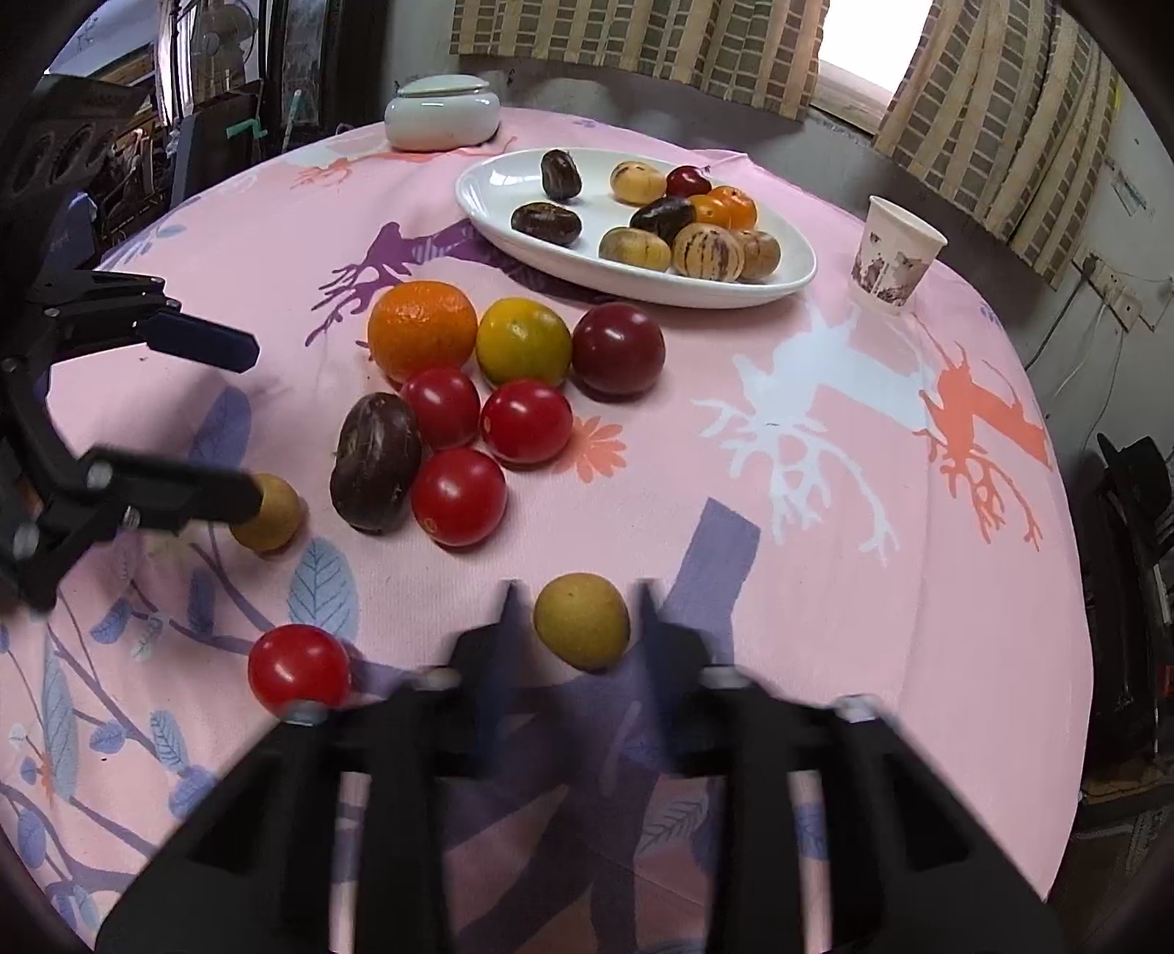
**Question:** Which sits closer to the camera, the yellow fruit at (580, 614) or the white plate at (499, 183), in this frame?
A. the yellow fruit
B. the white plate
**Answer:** A. the yellow fruit

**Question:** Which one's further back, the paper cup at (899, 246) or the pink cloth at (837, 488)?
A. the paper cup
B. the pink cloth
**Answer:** A. the paper cup

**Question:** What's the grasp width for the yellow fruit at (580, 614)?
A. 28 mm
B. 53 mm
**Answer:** A. 28 mm

